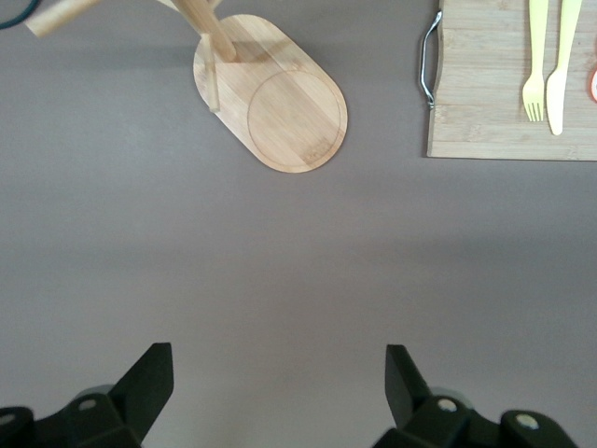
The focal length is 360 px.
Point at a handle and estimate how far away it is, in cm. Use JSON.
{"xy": [206, 27], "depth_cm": 33.2}
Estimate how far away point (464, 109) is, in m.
0.46
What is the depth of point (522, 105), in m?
0.46
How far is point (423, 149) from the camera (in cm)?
48.2
